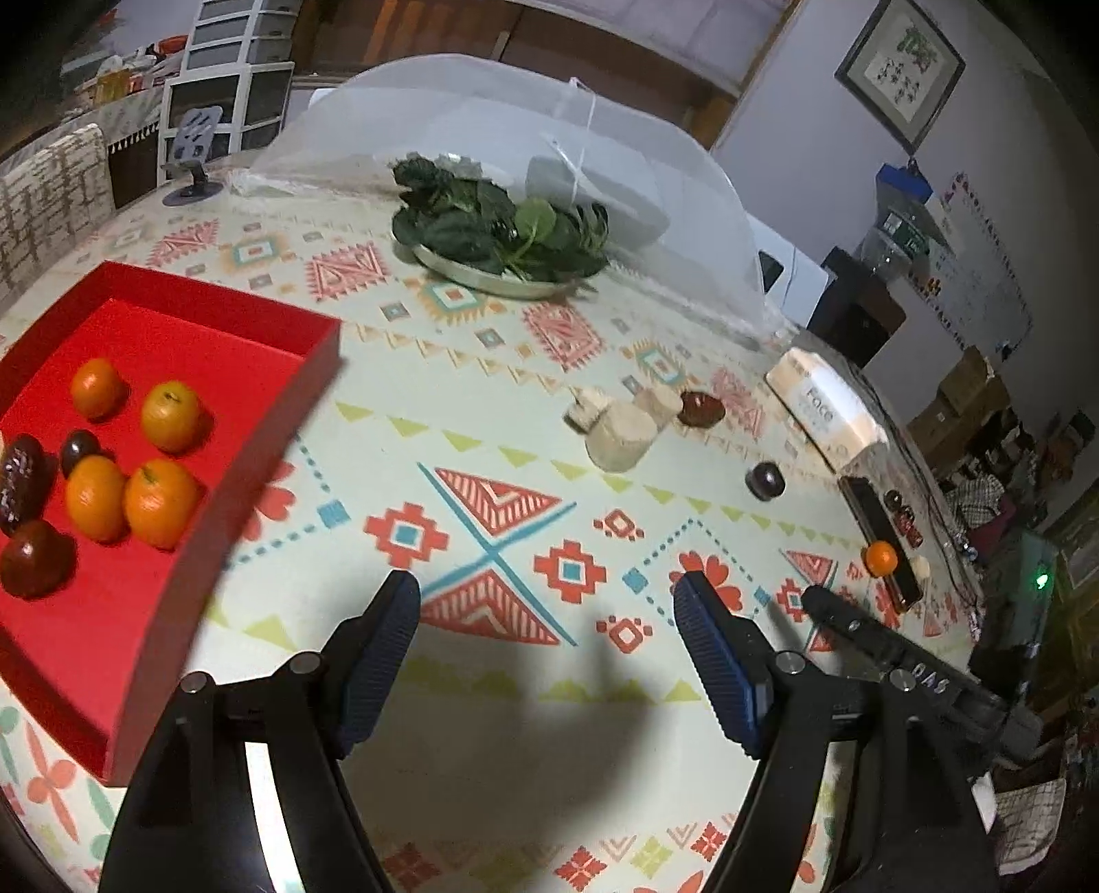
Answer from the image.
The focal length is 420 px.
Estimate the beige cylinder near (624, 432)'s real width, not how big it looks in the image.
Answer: 3.3 centimetres
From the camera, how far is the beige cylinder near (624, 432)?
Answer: 22.7 centimetres
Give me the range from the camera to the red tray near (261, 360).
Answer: 19.5 centimetres
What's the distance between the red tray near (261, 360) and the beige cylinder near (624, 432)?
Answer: 21.1 centimetres
